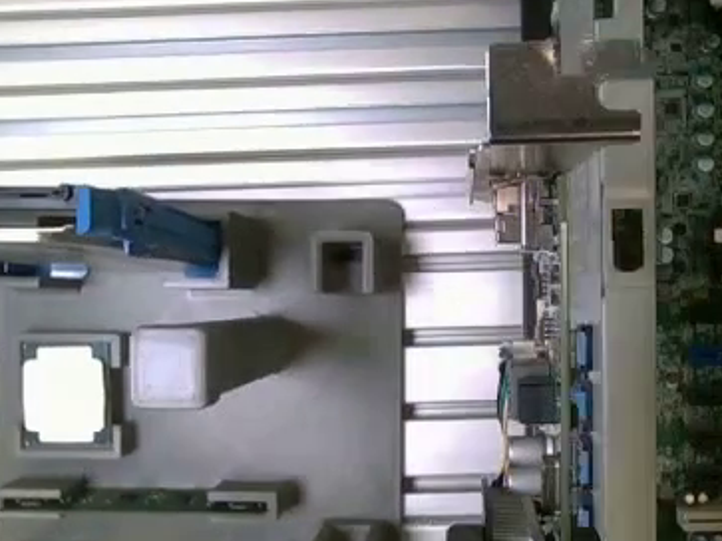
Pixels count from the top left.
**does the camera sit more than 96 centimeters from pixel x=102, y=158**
No

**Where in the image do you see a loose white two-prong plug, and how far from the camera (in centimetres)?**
Not found

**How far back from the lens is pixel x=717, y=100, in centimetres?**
37.6 centimeters

